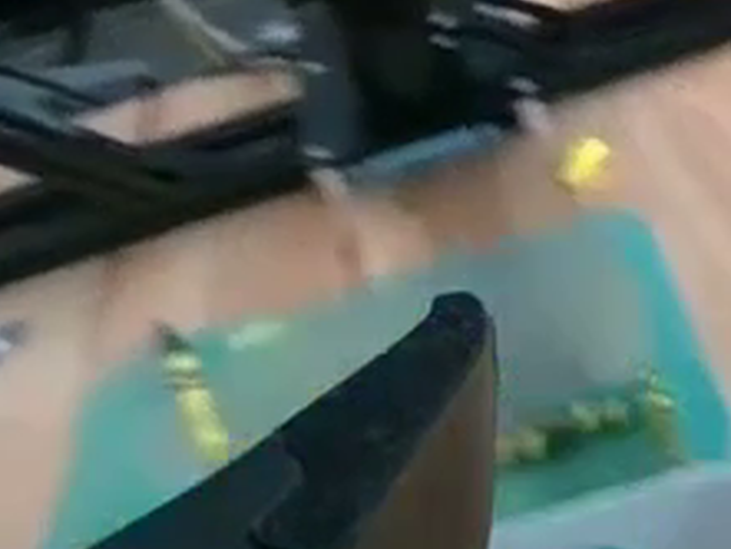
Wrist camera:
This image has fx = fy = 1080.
**Question:** what is distance between pixel <335, 127> and pixel <8, 385>
Give it in inches.
**Answer:** roughly 7.4 in

**Question:** Assess if pixel <405, 507> is at a larger distance from the camera than pixel <107, 484>. (Y/N)
**Answer:** N

**Question:** What's the distance from my viewpoint to pixel <292, 352> in inches?
**Answer:** roughly 14.9 in

